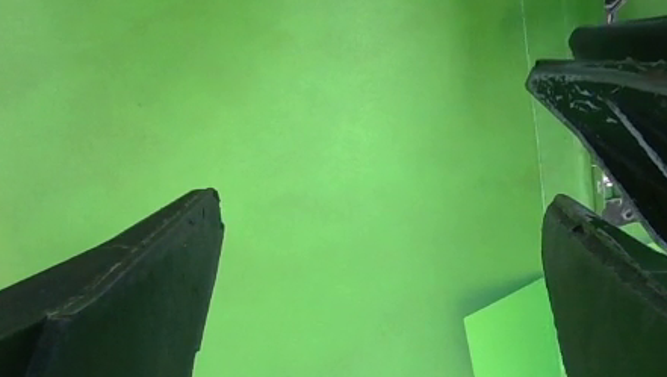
### How far apart are the spot at pixel (24, 230) and the spot at pixel (350, 117) in real space, point to point, in cm? No need to be exact.
14

### How far apart are the spot at pixel (384, 74) and the spot at pixel (126, 149) in real space, point to point, in cm? No need to be exact.
11

### How far apart are the spot at pixel (254, 265) and the spot at pixel (605, 146) in real space, point to point, in cm? No need to be exact.
16

### Give me the depth of the spot at pixel (605, 146). Answer in cm. No need to be exact.
22

### Is the spot at pixel (254, 265) farther from the camera than the spot at pixel (590, 32)?
yes

